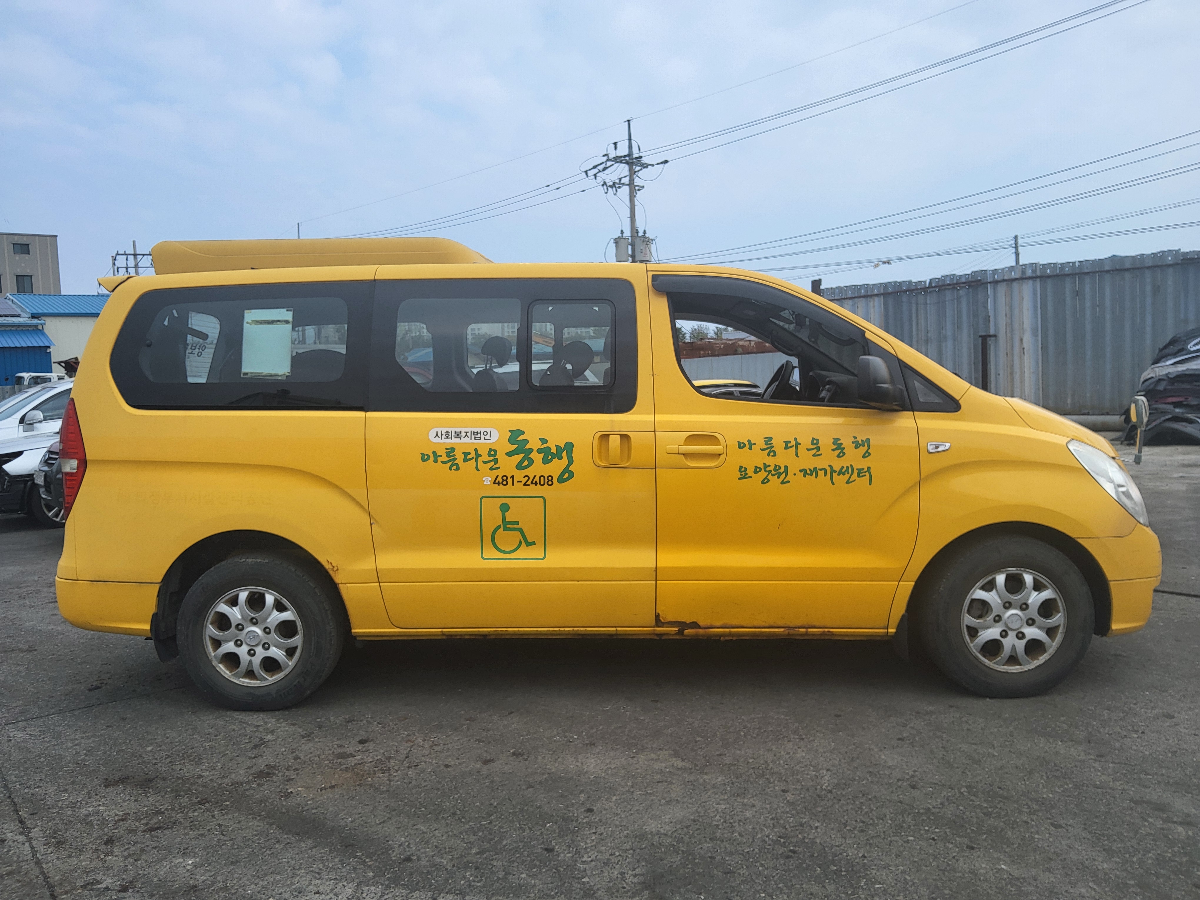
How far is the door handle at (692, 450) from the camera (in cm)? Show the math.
Edges: (666, 449), (724, 450)
Actual size ≈ 24.2 cm
Size in pixels = √((724 - 666)² + (450 - 449)²) = 58 px
Focal length ≈ 900 px
Distance from the camera = focal length × actual size / size in pixels = 900 × 24.2 / 58 = 375.5 cm
